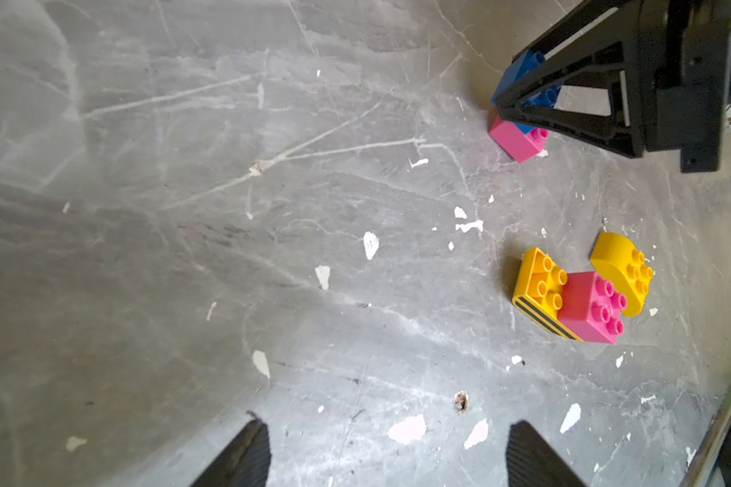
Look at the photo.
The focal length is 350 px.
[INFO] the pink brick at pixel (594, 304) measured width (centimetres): 3.8
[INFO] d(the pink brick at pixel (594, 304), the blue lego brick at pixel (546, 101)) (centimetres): 11.4
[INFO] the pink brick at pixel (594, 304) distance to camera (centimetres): 20.4
